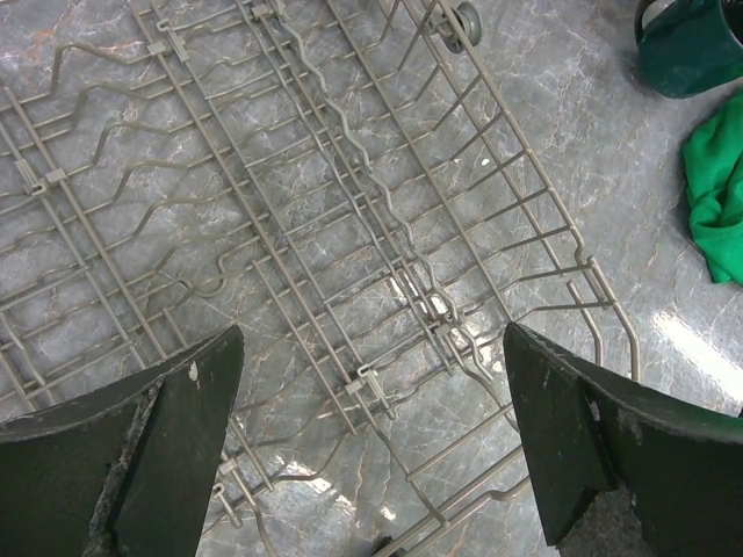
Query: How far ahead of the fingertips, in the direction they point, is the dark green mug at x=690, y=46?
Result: 0.313 m
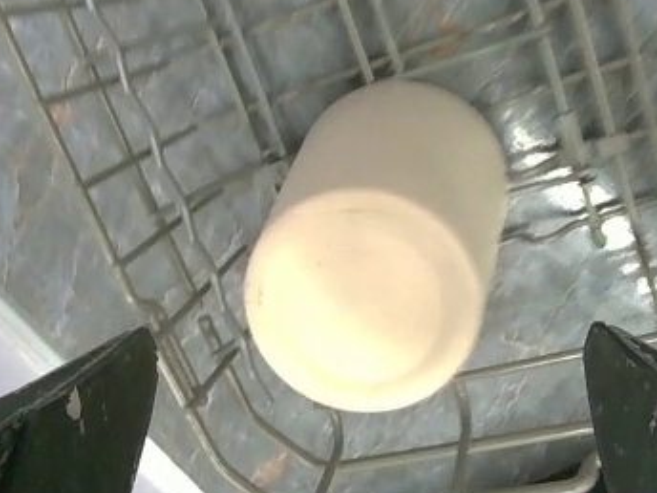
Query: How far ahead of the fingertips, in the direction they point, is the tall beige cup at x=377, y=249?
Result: 0.034 m
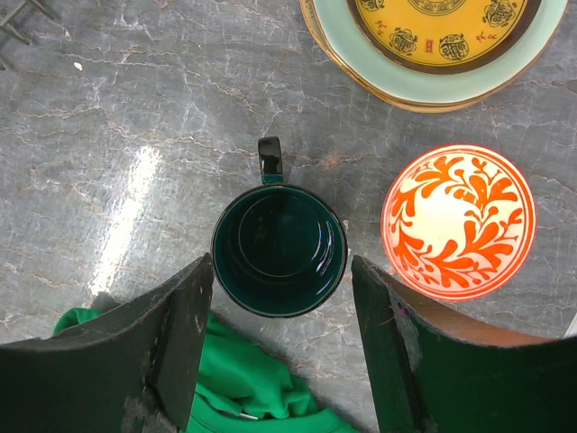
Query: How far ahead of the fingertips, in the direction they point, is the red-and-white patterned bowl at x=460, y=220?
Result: 0.109 m
